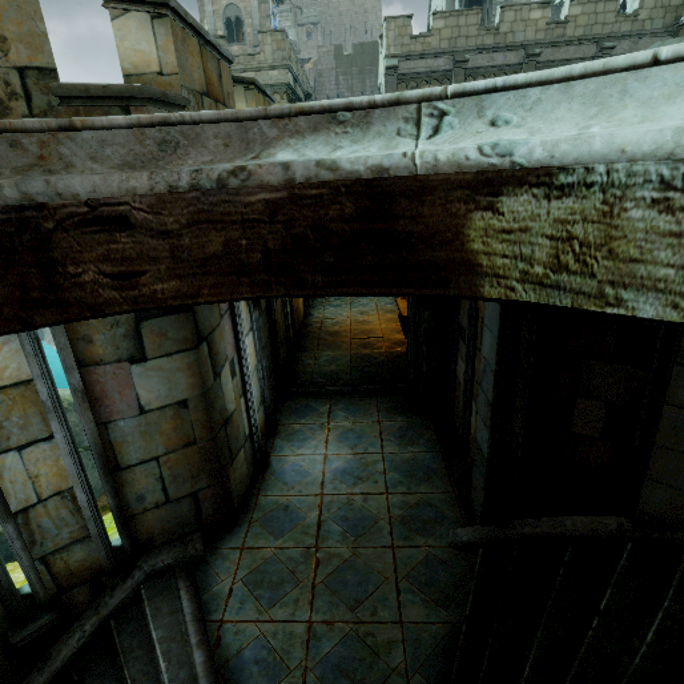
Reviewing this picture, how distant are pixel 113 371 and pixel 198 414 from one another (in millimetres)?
1047

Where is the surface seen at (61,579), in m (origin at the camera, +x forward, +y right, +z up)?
(4.50, -3.06, -2.58)

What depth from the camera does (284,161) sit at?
56.8 inches

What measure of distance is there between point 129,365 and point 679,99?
176 inches

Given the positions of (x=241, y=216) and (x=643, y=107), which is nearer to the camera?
(x=643, y=107)

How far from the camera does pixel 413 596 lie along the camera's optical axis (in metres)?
4.60

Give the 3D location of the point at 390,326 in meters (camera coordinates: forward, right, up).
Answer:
(12.72, 1.42, 0.46)

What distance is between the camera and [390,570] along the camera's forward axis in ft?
16.1

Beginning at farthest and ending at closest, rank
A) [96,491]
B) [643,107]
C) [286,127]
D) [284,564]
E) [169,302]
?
1. [96,491]
2. [284,564]
3. [169,302]
4. [286,127]
5. [643,107]

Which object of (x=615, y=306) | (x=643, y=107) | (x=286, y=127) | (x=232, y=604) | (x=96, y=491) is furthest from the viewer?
(x=96, y=491)

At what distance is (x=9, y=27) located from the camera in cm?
314

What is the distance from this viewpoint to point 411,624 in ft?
14.2

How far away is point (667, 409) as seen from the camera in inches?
138

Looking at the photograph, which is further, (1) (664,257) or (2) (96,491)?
(2) (96,491)

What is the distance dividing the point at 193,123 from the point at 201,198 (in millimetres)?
251

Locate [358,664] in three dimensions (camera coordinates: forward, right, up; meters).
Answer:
(3.98, 0.15, -3.04)

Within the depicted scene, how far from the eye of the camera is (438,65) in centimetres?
2031

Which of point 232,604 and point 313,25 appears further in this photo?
point 313,25

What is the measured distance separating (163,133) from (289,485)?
18.6 feet

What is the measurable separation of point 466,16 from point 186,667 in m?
24.7

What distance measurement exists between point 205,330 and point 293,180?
12.0 ft

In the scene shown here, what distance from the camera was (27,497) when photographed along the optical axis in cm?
408

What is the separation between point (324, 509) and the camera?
19.2 feet
